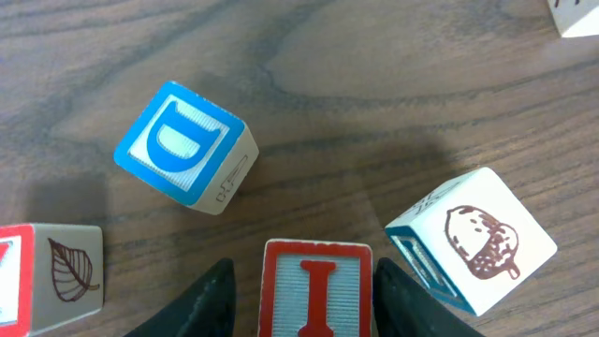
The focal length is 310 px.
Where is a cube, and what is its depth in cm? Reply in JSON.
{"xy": [316, 271], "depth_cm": 8.0}
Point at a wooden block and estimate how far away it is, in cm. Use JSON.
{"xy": [51, 253], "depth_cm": 8.7}
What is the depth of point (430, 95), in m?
0.13
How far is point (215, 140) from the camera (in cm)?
8.8
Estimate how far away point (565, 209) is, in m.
0.12
